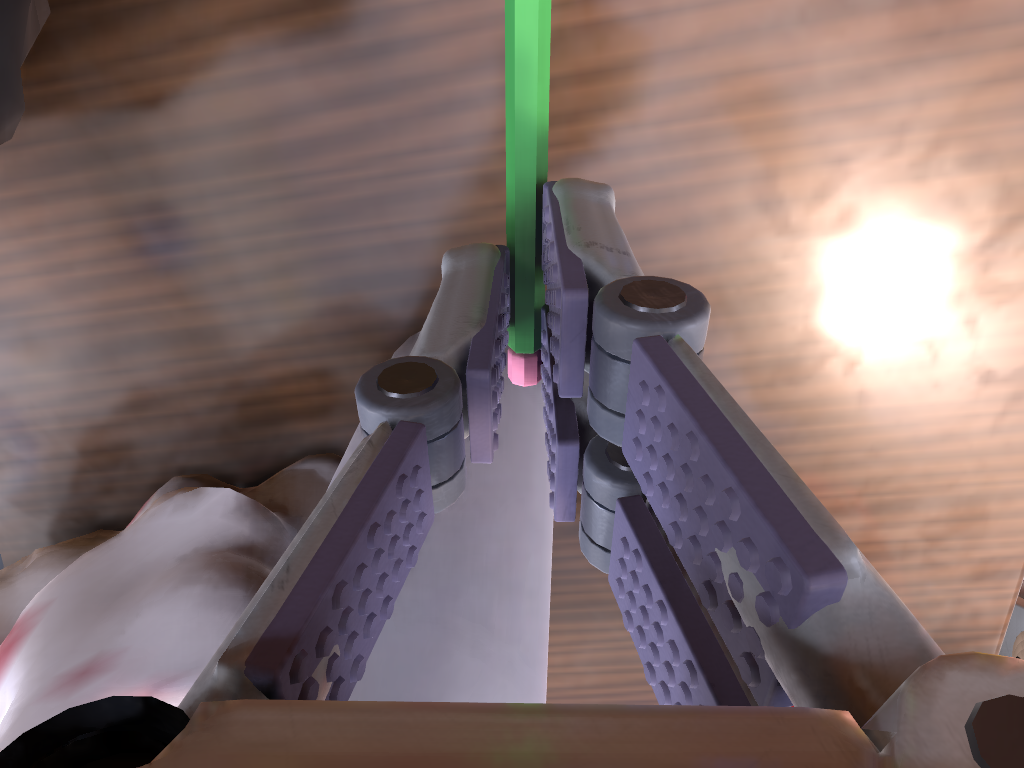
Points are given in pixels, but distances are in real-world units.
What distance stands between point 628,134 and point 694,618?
179 mm

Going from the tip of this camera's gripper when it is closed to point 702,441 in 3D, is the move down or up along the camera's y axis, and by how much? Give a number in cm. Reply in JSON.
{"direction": "down", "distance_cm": 1.7}

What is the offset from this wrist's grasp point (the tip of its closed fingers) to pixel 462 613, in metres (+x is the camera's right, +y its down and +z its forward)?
(-0.013, 0.062, 0.019)

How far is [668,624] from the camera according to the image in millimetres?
82

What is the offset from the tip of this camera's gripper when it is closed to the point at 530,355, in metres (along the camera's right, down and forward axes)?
(0.001, 0.006, 0.017)

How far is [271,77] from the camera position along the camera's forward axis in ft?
0.73

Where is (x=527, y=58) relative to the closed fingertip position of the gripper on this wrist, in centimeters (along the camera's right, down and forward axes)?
(0.0, -4.5, -1.1)

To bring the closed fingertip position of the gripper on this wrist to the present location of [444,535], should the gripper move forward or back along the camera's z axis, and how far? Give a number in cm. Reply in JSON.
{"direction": "forward", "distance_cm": 3.5}

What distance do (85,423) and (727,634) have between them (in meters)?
0.32

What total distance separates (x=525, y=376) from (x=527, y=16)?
6.9 centimetres

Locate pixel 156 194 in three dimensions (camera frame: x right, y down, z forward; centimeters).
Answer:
(-12.8, -6.8, 24.6)

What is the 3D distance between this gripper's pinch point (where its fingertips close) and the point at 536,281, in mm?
13

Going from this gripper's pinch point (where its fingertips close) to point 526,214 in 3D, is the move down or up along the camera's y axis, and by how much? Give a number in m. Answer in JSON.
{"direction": "up", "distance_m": 0.021}

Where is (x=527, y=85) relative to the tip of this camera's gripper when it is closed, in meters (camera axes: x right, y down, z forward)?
(0.000, -0.041, -0.009)

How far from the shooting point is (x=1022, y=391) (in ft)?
0.85

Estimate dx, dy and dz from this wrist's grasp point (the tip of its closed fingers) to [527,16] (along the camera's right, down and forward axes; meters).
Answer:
(0.000, -0.051, -0.014)

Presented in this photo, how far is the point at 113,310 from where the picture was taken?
0.27 metres

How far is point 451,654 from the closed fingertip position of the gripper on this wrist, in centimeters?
7.1

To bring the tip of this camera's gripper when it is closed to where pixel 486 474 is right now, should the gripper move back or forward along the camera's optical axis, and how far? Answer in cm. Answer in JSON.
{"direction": "forward", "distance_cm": 5.9}

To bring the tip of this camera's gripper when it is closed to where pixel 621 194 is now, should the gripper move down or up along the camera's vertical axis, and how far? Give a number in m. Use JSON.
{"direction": "up", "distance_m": 0.053}
